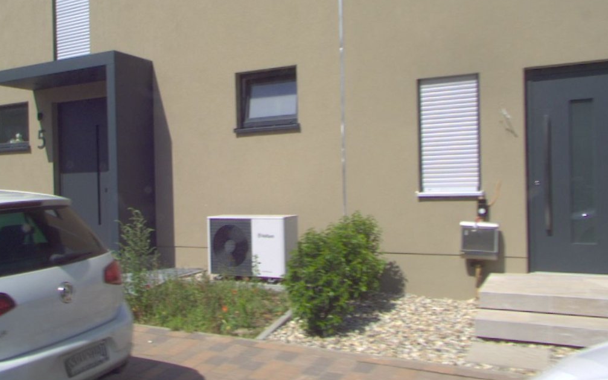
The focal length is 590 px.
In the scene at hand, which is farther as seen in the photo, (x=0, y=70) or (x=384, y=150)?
(x=0, y=70)

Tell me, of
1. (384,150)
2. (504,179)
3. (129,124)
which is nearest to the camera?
(504,179)

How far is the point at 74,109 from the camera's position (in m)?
9.58

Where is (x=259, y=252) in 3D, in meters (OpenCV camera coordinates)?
(-0.57, 0.75, 7.39)

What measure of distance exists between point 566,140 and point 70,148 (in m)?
7.26

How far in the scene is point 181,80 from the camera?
8644 millimetres

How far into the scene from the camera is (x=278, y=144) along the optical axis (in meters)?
8.09

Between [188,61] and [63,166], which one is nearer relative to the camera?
[188,61]

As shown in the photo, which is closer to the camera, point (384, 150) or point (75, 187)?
point (384, 150)

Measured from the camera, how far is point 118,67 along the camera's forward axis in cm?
802

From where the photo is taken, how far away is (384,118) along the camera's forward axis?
24.9ft

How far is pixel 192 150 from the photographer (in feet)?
28.2

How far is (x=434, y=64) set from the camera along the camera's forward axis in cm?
735

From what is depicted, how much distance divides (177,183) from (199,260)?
45.5 inches

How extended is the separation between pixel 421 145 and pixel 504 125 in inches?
35.9

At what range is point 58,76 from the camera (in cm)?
866

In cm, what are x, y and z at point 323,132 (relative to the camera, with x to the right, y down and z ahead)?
(23, -72, 786)

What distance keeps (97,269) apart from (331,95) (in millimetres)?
4898

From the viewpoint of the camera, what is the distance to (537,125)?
707cm

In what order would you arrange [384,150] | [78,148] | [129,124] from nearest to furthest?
[384,150]
[129,124]
[78,148]

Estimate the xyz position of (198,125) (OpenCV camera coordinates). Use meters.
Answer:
(-1.54, -0.91, 8.56)

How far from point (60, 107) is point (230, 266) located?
4542 mm

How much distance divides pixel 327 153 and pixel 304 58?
125 centimetres
